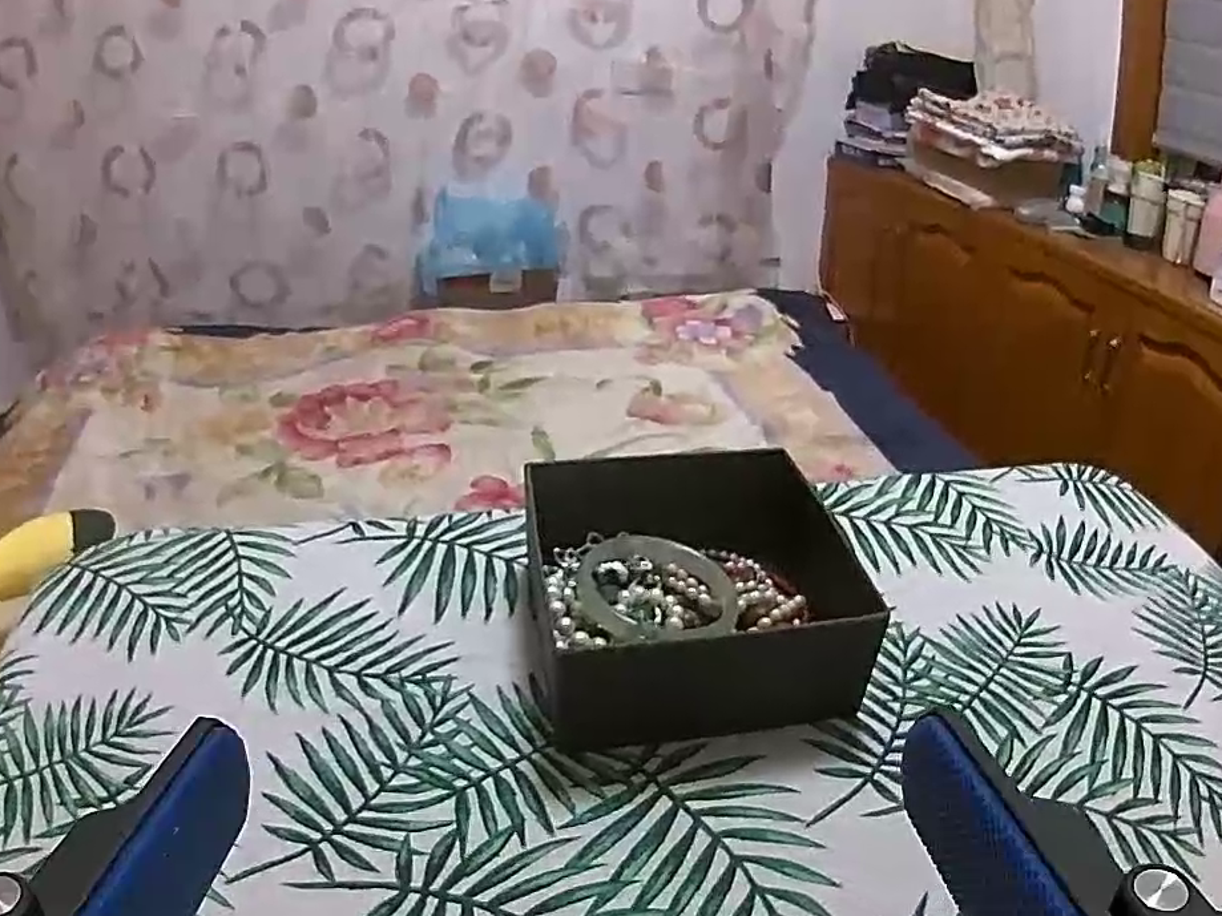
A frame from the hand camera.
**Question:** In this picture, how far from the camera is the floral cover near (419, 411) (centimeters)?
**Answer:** It's 119.5 centimeters away.

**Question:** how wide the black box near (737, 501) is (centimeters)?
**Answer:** Best guess: 13.8 centimeters.

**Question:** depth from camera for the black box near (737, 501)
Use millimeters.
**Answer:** I'd estimate 400 millimeters.

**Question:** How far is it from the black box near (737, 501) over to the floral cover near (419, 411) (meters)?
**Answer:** My estimate is 0.864 meters.

